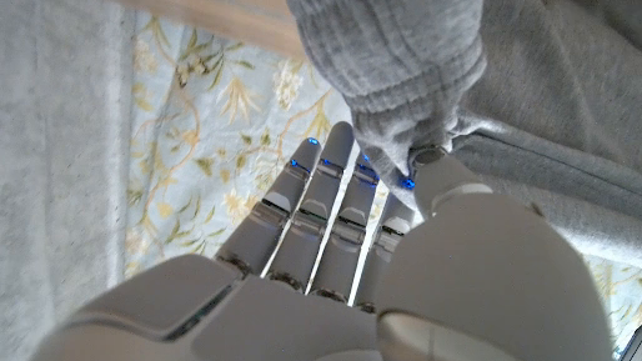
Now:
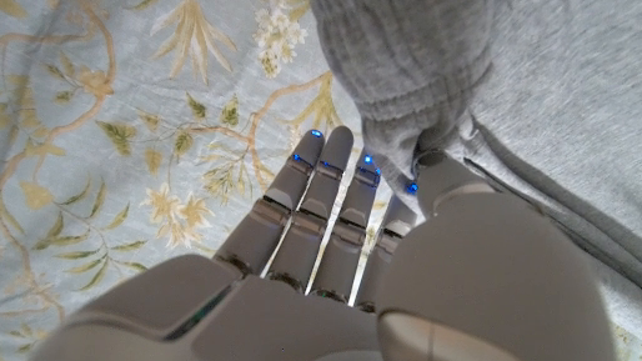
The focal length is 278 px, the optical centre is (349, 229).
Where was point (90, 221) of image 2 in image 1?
[194, 220]
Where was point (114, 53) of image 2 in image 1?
[198, 118]
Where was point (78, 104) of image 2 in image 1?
[182, 151]
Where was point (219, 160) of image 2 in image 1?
[262, 168]
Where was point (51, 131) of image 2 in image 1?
[170, 170]
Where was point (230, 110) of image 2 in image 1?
[265, 136]
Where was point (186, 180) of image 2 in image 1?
[245, 184]
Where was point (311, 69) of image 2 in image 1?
[309, 100]
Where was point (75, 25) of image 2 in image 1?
[178, 108]
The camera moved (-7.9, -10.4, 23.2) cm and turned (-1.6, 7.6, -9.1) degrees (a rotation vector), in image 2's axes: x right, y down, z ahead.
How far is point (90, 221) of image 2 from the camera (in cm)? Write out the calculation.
Match in image 1: (194, 220)
Lens distortion: small
Corrected for the turn = (194, 220) rotated by (1.6, -7.6, 9.1) degrees = (146, 181)
Parallax in x = 146 - 90 = 56 px
Pixels from centre = 146 - 349 = -203 px
Depth = (focal length * move right - pixels from centre * move ahead) / parallax = (278 * (-7.9) - (-203) * 23.2) / 56 = (-2196.2 - (-4709.6)) / 56 = 2513.4 / 56 = 44.9 cm
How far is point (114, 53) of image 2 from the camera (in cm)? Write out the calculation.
Match in image 1: (198, 118)
Lens distortion: small, but non-square pixels can throw off triangulation
Estimated depth ~ 39.2 cm
